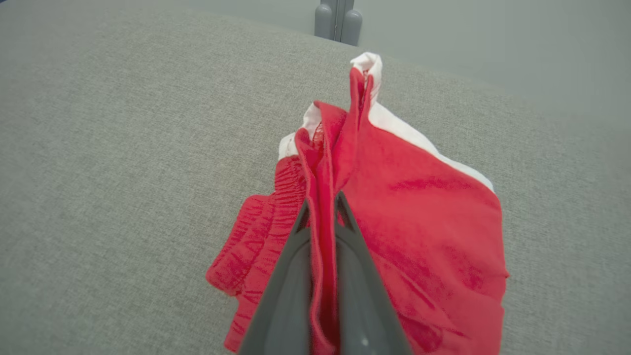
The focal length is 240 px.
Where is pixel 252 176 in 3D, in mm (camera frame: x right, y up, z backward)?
(-48, 0, -186)

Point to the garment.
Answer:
[419, 216]

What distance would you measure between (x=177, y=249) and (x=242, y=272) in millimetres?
71

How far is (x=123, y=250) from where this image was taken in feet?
0.525

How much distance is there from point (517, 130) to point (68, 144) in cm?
40.2

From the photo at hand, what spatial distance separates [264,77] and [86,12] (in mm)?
266

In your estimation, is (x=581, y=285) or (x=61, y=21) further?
(x=61, y=21)

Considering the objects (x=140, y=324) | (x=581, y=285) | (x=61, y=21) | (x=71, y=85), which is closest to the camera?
(x=140, y=324)

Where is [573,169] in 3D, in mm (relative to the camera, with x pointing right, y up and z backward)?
(235, 6, -211)

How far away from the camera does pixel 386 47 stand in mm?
563

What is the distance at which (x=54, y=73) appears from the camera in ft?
0.753

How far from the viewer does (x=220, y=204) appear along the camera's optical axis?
17.5 cm

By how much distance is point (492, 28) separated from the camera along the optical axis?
1.512 ft

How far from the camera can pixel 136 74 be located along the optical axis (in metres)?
0.230

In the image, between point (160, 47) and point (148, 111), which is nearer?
point (148, 111)

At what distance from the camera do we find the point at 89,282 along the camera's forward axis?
15.2 cm

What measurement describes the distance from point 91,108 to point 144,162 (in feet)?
0.285

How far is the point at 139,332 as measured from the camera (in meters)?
0.142
